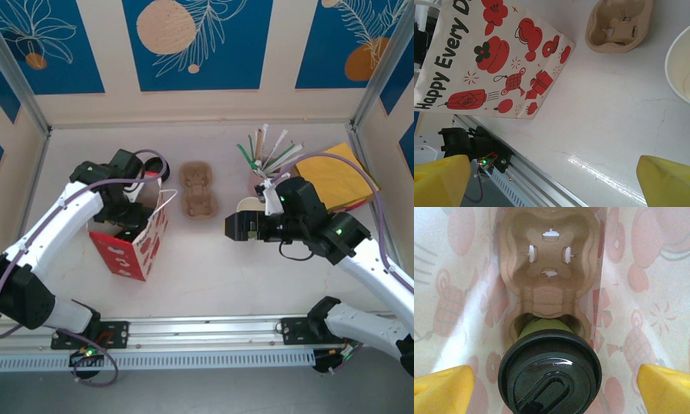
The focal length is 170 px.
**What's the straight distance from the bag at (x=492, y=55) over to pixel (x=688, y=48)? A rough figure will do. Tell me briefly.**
Somewhere around 25 centimeters.

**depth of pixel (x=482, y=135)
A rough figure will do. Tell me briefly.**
Approximately 54 centimeters.

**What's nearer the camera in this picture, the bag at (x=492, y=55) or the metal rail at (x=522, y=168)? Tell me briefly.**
The bag is closer to the camera.

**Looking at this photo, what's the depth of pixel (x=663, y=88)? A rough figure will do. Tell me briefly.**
That's 27 centimeters.

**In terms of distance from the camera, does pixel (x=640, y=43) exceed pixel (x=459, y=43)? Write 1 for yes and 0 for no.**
1

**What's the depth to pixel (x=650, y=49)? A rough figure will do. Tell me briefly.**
I'd say 29 centimeters.

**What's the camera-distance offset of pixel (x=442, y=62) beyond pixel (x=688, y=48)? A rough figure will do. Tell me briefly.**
Pixel (x=442, y=62) sits 6 centimeters further back.

